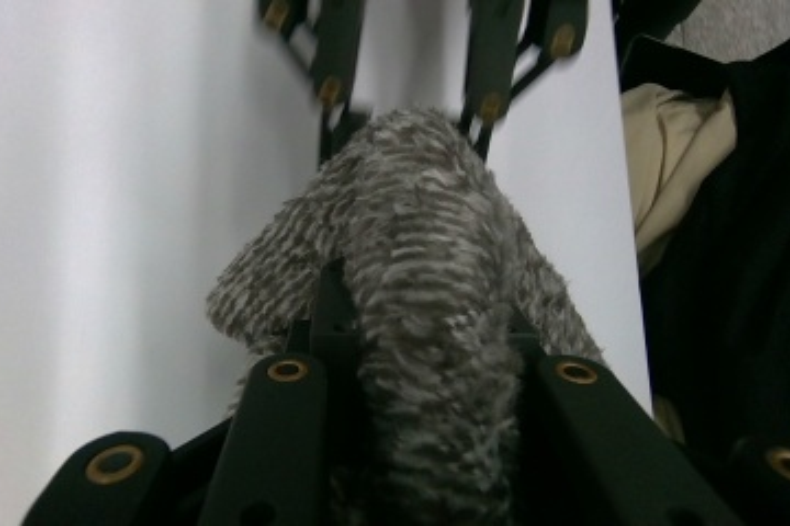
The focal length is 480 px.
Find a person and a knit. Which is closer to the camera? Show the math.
Person: at (738, 272), depth ~ 24.4 cm
Knit: at (422, 272), depth ~ 7.3 cm
Compare the depths: 7.3 < 24.4
Closer: knit
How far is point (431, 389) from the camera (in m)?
0.067
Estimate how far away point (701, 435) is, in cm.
25.5
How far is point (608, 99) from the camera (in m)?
0.198
